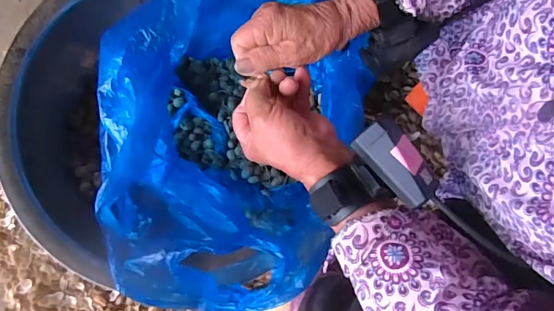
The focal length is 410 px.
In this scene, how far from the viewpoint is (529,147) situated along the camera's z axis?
0.28 meters

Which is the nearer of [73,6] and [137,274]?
[137,274]

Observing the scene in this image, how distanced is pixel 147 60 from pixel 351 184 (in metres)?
0.25

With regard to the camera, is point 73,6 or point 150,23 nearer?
point 150,23

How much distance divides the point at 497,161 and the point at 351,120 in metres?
0.20

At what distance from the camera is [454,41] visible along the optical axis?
0.48 m

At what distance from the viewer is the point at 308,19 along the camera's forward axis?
0.36m

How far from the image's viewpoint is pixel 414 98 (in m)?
0.53

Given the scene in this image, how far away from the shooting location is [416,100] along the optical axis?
52.4cm

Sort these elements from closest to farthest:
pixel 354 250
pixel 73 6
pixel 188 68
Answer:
pixel 354 250, pixel 73 6, pixel 188 68

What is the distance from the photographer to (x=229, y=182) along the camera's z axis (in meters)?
0.55

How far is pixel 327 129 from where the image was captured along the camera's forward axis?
14.00 inches

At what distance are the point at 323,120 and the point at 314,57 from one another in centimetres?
6.1

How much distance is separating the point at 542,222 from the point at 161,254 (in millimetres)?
313

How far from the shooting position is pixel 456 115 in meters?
0.38

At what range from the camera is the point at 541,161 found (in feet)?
0.89

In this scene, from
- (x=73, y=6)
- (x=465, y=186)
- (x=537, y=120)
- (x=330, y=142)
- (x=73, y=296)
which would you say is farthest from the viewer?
(x=73, y=296)

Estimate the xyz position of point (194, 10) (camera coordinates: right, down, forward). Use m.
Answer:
(-0.090, -0.158, 0.434)

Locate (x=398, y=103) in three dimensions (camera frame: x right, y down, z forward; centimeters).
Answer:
(20.5, -9.0, 70.4)

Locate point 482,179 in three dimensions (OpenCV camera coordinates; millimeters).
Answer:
(160, 18, 332)

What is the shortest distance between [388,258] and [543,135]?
5.03 inches

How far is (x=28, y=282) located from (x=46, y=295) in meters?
0.04

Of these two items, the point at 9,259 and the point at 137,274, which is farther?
the point at 9,259
